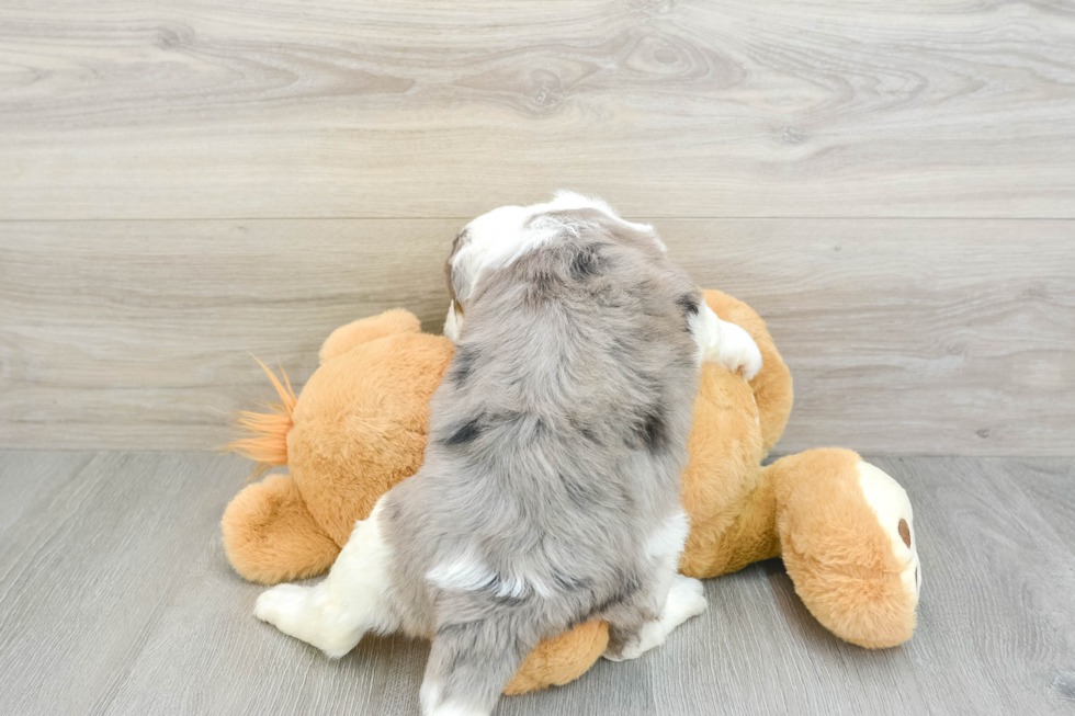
Before the grasp: does the stuffed animal fit within a 500 mm grip aperture?
Answer: yes
Checking: how far is the stuffed animal from my camera right now? Give it in millimeters.
Answer: 601 mm
What is the true length of the stuffed animal, not its size in pixels? Give it in millimeters.
Answer: 430 mm
